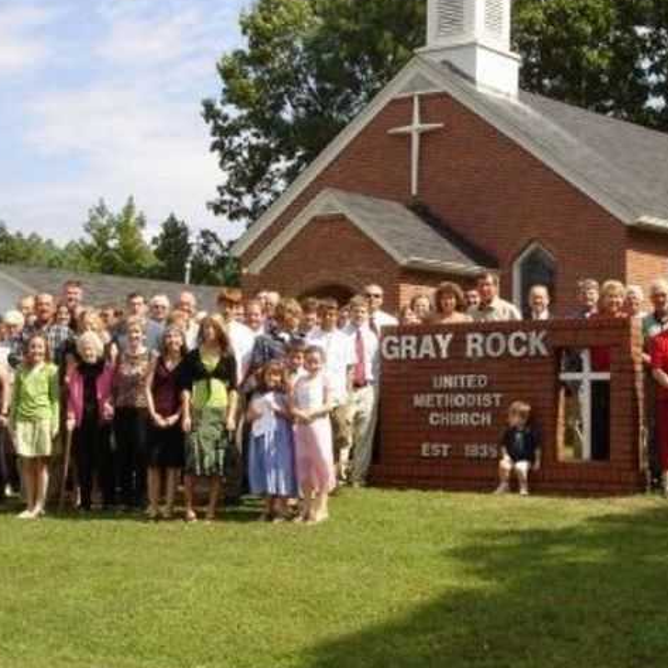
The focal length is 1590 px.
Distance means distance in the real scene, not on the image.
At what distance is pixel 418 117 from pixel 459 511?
18150 mm

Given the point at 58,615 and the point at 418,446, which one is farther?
the point at 418,446

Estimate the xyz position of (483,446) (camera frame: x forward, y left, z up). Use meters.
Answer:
(15.59, -1.47, -1.11)

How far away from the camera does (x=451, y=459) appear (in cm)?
1579

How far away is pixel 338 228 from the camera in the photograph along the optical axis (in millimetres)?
28160

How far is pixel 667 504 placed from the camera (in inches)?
528

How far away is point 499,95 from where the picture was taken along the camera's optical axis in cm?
3092

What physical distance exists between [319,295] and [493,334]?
13.2 m

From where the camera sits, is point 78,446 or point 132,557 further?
point 78,446

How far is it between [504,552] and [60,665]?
339cm

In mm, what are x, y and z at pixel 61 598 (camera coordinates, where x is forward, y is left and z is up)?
(11795, 1995, -1934)

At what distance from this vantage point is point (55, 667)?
1038cm

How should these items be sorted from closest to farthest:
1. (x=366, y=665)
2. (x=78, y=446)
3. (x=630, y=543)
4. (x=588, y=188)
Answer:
1. (x=366, y=665)
2. (x=630, y=543)
3. (x=78, y=446)
4. (x=588, y=188)

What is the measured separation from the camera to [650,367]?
46.3 feet

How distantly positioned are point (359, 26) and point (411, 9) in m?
1.83

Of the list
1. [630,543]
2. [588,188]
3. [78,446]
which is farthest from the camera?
[588,188]

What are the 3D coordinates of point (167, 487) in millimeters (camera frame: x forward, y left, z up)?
(14671, 1524, -1409)

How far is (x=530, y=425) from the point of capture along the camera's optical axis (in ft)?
50.1

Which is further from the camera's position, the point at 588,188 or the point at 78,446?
the point at 588,188

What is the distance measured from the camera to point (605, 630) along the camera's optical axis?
992cm

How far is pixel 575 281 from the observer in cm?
2808

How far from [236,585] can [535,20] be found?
40.3 m

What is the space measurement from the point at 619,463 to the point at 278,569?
12.9ft
